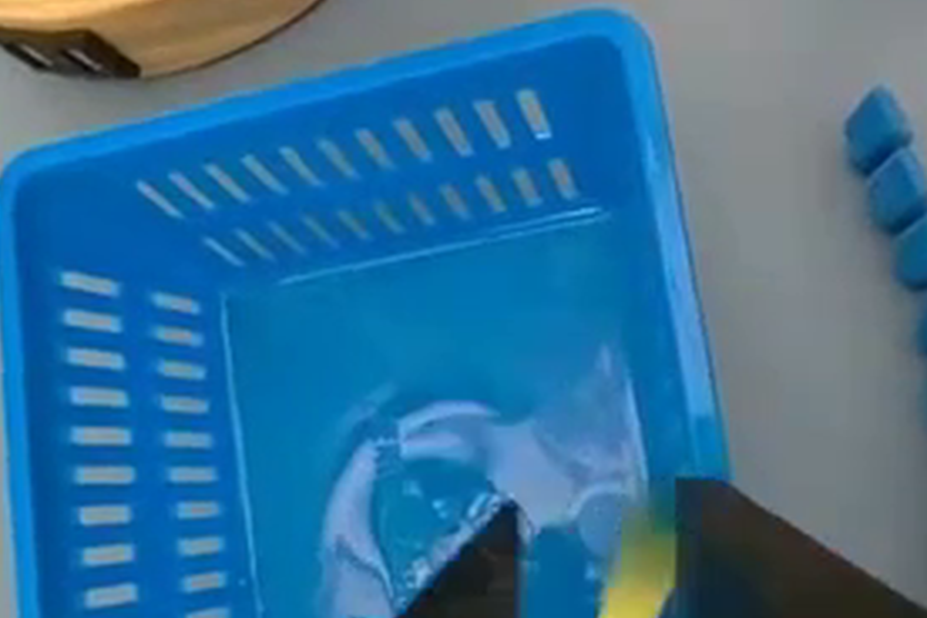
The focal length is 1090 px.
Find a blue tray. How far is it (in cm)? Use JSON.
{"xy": [350, 330], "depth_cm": 22.5}
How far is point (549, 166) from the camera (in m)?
0.198
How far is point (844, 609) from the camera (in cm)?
7.5
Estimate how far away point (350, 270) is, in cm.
22.6
